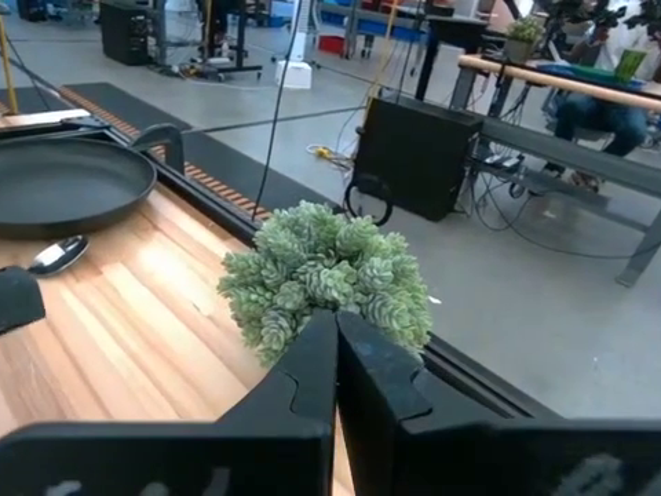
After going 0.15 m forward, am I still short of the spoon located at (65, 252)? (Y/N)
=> Y
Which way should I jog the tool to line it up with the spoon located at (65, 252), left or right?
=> Left
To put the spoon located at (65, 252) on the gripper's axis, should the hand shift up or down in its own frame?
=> Down
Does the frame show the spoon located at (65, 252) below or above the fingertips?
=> Above
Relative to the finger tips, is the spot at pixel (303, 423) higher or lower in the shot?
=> Lower
